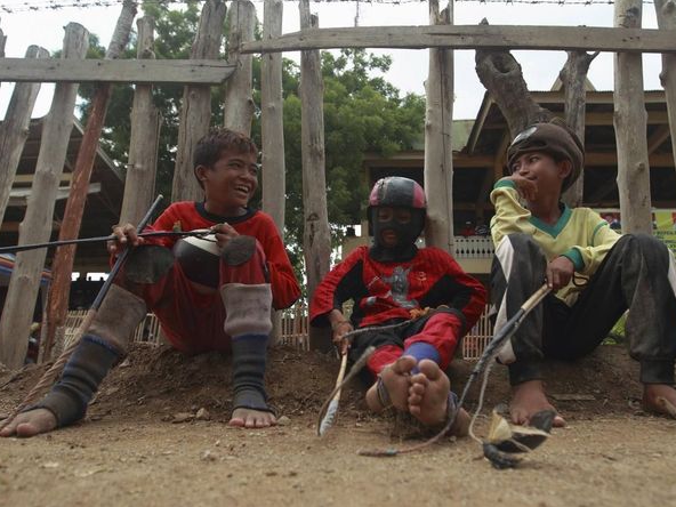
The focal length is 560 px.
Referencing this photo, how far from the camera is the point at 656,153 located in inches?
477

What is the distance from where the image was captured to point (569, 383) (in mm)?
2670

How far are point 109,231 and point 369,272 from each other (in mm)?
11201

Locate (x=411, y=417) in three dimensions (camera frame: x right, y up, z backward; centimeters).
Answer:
(24, -53, -182)

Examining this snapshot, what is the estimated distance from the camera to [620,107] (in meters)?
3.43

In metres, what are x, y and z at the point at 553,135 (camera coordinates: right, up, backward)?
(1.00, 0.55, -2.58)

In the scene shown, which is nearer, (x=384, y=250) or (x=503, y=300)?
(x=503, y=300)

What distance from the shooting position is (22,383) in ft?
9.84

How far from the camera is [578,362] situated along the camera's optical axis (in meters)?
2.78

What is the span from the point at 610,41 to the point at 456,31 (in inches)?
36.8

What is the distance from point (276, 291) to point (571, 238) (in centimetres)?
138

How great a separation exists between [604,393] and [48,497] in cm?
235

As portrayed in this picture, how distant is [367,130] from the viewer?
1213 cm

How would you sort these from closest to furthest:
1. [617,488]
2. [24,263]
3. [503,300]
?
1. [617,488]
2. [503,300]
3. [24,263]

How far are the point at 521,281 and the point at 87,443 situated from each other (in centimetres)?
163

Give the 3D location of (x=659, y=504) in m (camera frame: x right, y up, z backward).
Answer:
(0.61, -0.48, -1.06)

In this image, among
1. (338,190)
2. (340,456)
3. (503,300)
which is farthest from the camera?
(338,190)

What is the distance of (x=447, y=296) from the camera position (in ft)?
9.18

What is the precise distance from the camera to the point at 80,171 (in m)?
3.70

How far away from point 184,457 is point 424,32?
9.31 feet

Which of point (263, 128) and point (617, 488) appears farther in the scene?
point (263, 128)

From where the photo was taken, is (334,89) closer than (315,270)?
No

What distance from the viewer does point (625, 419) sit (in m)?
2.18
